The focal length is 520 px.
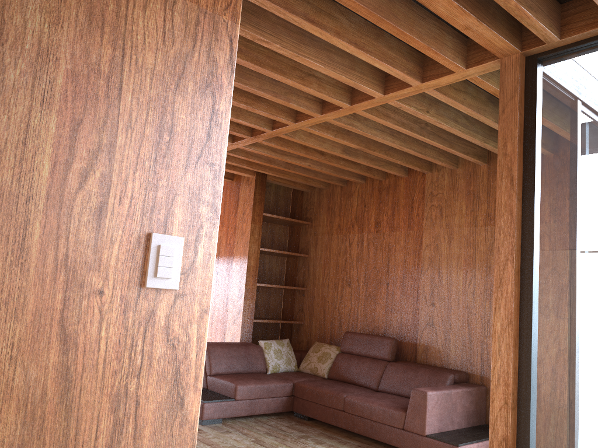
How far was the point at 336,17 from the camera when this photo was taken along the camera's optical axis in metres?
2.49

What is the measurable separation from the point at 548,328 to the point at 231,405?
108 inches

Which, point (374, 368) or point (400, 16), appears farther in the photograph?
point (374, 368)

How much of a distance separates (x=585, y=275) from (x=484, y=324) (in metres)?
2.11

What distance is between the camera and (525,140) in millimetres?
2453

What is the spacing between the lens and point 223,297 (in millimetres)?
5644

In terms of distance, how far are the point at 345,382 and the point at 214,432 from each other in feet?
4.46

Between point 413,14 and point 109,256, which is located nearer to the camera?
point 109,256

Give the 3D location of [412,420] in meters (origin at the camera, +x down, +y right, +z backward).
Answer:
(1.37, 0.74, -3.65)

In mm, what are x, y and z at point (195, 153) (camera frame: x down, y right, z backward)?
(-182, -276, -1276)

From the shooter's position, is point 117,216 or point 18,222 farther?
point 117,216

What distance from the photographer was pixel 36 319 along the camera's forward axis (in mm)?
1025

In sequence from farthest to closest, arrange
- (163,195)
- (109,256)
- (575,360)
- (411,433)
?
(411,433) → (575,360) → (163,195) → (109,256)

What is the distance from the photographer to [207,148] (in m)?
1.30

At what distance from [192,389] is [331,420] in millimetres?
3255

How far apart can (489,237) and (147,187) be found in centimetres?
362

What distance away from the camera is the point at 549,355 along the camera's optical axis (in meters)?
2.25

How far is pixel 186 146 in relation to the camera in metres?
1.26

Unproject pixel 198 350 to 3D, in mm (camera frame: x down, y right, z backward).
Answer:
(300, -264, -1254)

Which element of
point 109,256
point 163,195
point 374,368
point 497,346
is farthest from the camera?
point 374,368

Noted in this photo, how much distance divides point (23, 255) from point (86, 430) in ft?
1.26

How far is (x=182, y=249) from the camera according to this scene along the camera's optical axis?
4.05 ft

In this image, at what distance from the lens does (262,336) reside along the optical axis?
5.98m
